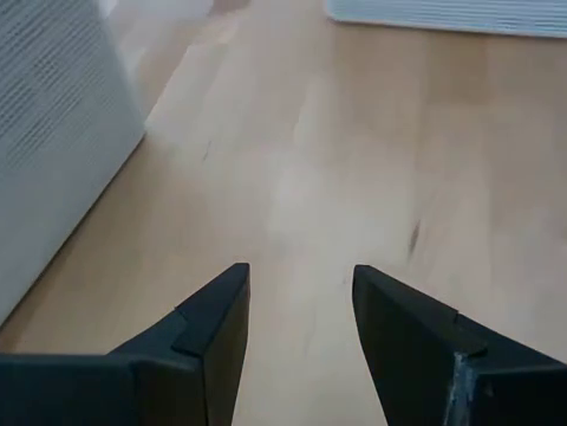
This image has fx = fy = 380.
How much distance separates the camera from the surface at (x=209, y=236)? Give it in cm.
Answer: approx. 27.0 cm
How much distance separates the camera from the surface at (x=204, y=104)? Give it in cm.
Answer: approx. 34.7 cm
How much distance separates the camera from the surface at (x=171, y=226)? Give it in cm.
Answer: approx. 27.8 cm
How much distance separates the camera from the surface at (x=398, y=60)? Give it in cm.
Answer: approx. 34.9 cm
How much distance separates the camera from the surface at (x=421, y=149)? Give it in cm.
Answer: approx. 29.2 cm
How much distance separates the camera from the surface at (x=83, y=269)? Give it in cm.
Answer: approx. 26.5 cm
